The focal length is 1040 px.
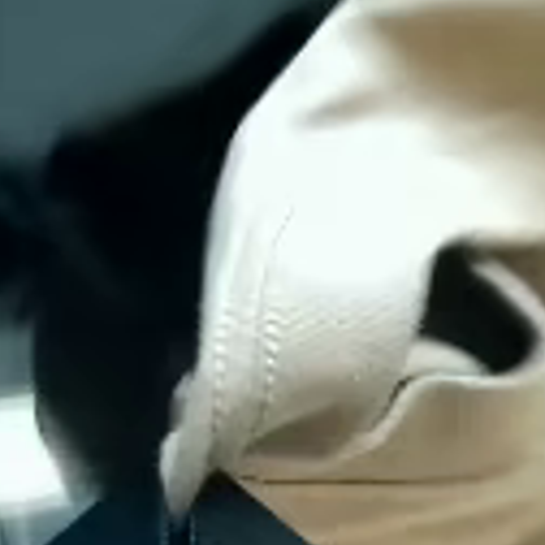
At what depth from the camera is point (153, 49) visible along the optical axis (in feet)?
0.760

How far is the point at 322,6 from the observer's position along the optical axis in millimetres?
239

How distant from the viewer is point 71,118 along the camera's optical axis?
9.04 inches

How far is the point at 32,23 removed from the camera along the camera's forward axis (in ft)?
0.732

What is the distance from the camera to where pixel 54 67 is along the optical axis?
0.226m

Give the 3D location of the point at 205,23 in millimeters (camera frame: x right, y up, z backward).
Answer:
(-15, 56, -234)

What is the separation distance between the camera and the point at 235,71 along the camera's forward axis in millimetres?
237

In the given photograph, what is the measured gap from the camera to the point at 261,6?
0.236 meters

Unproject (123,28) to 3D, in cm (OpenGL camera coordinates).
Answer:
(-3.3, 5.4, -22.9)

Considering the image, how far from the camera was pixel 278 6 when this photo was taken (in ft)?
0.778

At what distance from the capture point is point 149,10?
0.754 ft
